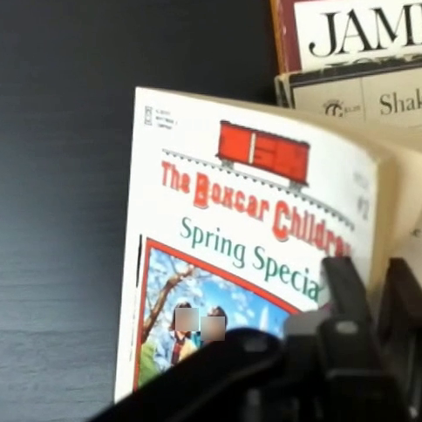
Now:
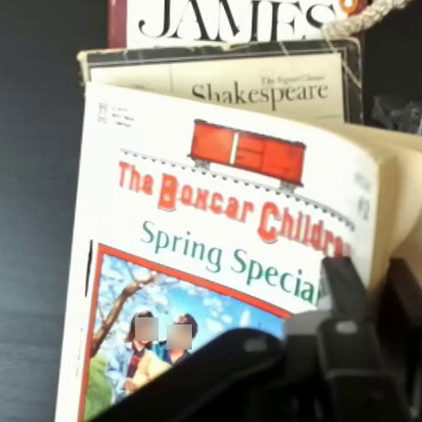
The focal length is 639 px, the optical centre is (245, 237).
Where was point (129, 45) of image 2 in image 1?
[305, 66]
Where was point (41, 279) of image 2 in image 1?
hidden
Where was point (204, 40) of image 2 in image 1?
[368, 51]
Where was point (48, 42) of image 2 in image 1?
[227, 77]
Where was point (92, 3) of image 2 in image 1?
[259, 35]
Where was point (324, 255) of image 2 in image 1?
moved
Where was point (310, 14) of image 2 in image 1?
out of view
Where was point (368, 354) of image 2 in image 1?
on the gripper
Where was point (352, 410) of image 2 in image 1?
on the gripper
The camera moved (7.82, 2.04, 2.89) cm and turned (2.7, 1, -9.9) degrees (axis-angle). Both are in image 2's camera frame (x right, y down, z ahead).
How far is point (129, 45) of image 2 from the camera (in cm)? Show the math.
In image 1: (305, 66)
Lens distortion: small
Corrected for the turn = (305, 66) rotated by (-2.7, -1, 9.9) degrees = (319, 110)
Disparity in x = 319 - 129 = 190 px
Pixels from centre = 319 - 245 = 74 px
Depth = (focal length * move right - pixels from centre * move ahead) / disparity = (639 * 7.82 - 74 * 2.89) / 190 = (4996.98 - 213.86) / 190 = 4783.12 / 190 = 25.2 cm
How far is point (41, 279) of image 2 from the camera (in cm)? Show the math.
In image 1: hidden, so can't triangulate
Estimated depth: about 26.8 cm
